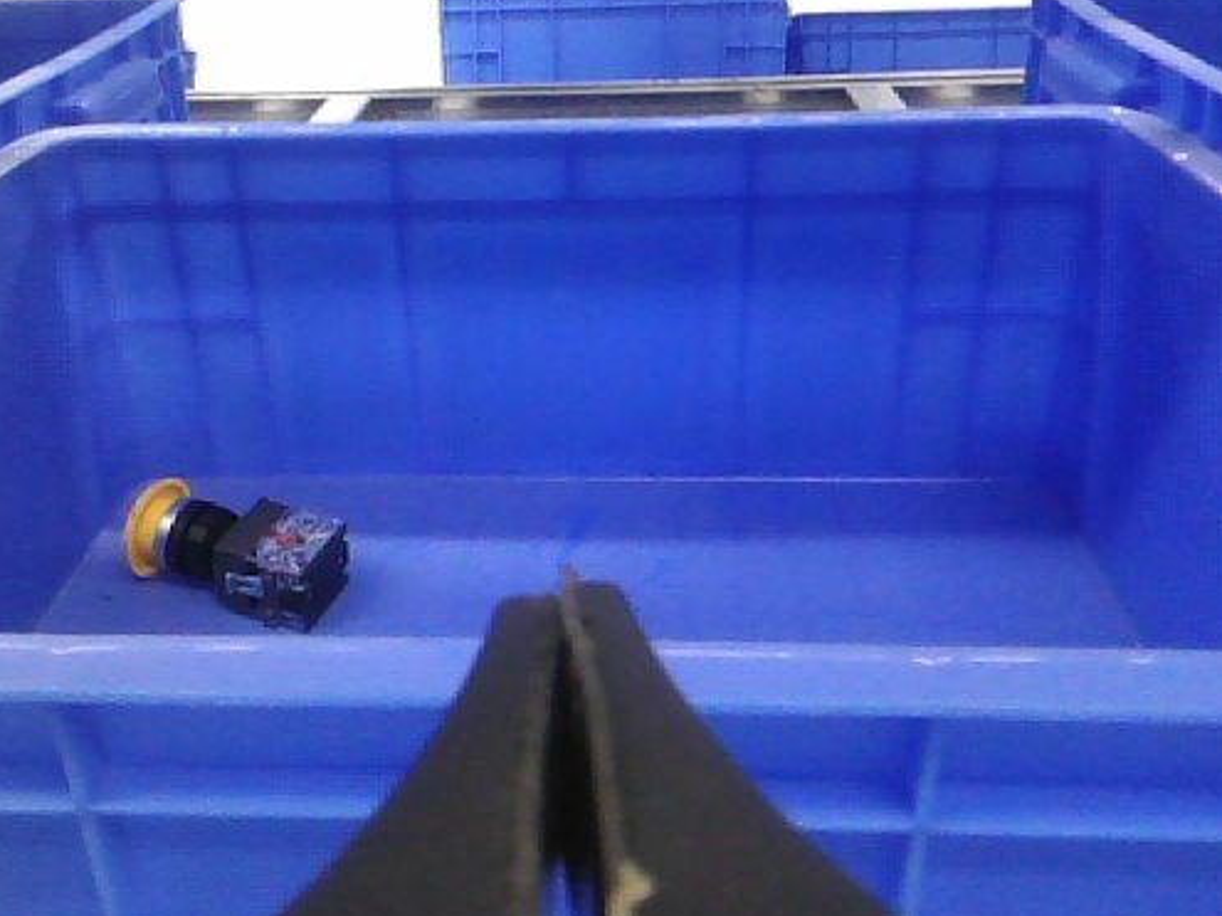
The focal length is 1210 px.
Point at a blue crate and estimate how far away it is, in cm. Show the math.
Pixel: (630, 30)
Endpoints: (444, 36), (787, 24)
Size in the image = √((787 - 444)² + (36 - 24)²) = 343 px
Physical size ≈ 42.2 cm
Depth = focal length × physical size / size in the image = 1210 × 42.2 / 343 = 148.9 cm
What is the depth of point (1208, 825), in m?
0.196
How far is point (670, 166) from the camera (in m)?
0.471
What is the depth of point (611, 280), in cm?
49.1
